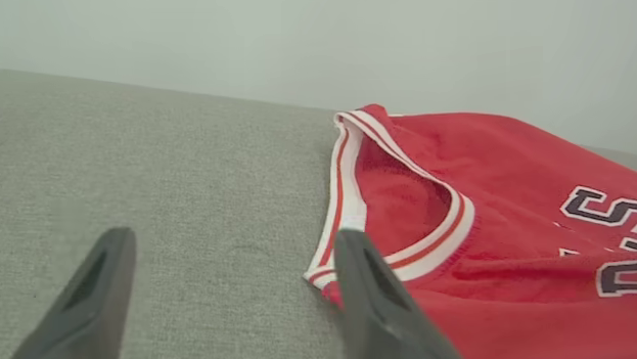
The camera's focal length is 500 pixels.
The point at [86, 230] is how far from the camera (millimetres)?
241

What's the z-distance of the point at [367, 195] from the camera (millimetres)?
317

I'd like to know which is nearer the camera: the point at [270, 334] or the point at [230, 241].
point at [270, 334]

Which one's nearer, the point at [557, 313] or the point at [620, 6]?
point at [557, 313]

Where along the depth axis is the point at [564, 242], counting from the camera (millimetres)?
313

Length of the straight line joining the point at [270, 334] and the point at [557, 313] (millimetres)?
135

